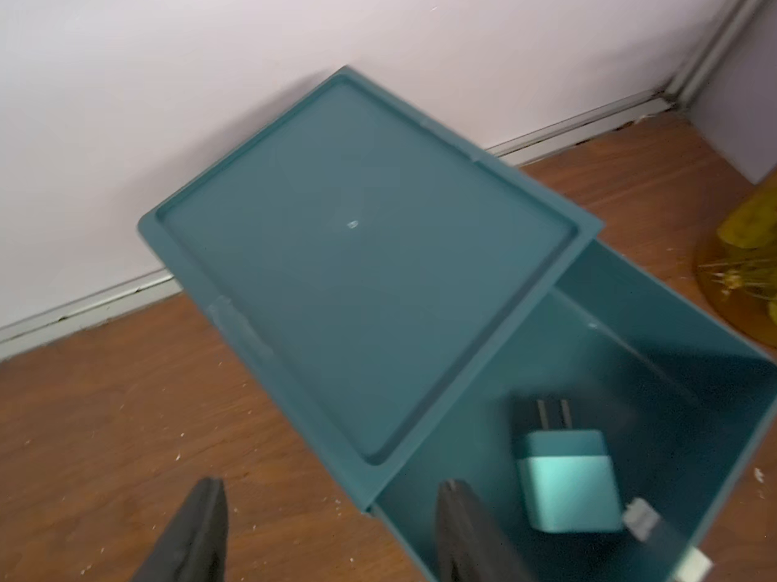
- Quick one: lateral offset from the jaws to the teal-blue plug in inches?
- That's 4.9 inches to the right.
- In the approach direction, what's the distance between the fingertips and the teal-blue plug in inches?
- The teal-blue plug is 3.5 inches ahead.
